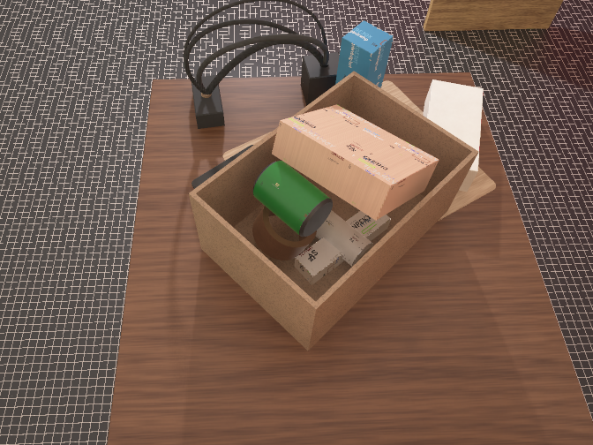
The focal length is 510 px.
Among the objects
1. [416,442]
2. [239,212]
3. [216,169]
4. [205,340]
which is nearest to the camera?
[416,442]

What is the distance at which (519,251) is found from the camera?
36.63 inches

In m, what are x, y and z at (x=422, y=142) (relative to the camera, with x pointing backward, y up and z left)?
(-0.893, 0.138, -0.216)

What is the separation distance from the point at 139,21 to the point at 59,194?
1124 millimetres

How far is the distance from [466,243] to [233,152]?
0.475 m

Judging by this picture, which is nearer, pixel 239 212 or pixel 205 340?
pixel 205 340

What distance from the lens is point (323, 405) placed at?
0.771 m

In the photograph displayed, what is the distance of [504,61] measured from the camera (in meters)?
2.582

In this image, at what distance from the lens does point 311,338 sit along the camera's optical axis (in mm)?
768

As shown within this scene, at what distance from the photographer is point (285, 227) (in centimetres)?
93.2

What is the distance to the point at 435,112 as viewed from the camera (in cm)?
101.6

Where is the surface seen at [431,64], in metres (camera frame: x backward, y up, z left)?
(-2.553, 0.779, -0.660)

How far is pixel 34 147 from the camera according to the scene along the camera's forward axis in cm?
217.5

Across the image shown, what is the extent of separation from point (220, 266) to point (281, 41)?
43.3cm

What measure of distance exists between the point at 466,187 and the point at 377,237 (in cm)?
20.7

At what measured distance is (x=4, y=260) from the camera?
1.883m

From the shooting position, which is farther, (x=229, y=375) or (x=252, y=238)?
(x=252, y=238)
